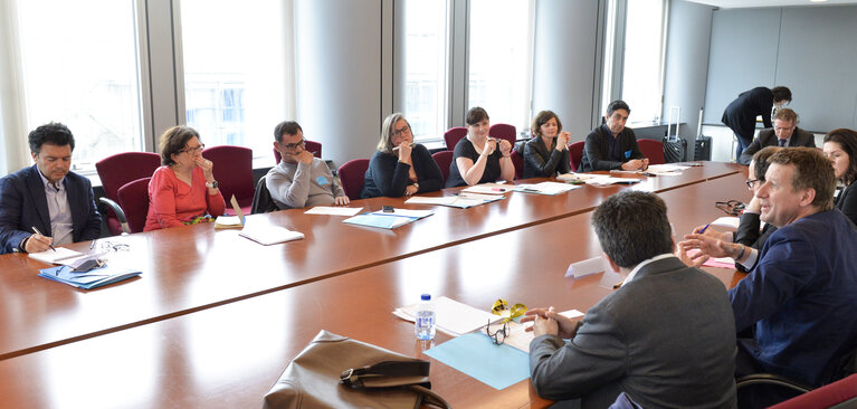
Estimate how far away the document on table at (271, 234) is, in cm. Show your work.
Edge pixels: (239, 234), (304, 234)
Physical size ≈ 32.1 cm
Size in pixels = 304 - 239 = 65 px
Focal length ≈ 660 px
Distance from the camera = focal length * physical size / size in pixels = 660 * 32.1 / 65 = 325.9 cm
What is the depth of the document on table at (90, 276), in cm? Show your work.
Edge pixels: (38, 275), (138, 276)
Physical size ≈ 38.7 cm
Size in pixels = sqrt((138 - 38)^2 + (276 - 275)^2) = 100 px
Distance from the camera = focal length * physical size / size in pixels = 660 * 38.7 / 100 = 255.4 cm
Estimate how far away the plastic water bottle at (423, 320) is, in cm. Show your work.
Edge pixels: (425, 293), (424, 341)
Physical size ≈ 14.8 cm
Size in pixels = sqrt((425 - 424)^2 + (341 - 293)^2) = 48 px
Distance from the camera = focal length * physical size / size in pixels = 660 * 14.8 / 48 = 203.5 cm
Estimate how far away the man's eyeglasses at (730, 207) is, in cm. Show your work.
Edge pixels: (714, 203), (744, 209)
Physical size ≈ 18.9 cm
Size in pixels = sqrt((744 - 714)^2 + (209 - 203)^2) = 31 px
Distance from the camera = focal length * physical size / size in pixels = 660 * 18.9 / 31 = 402.4 cm
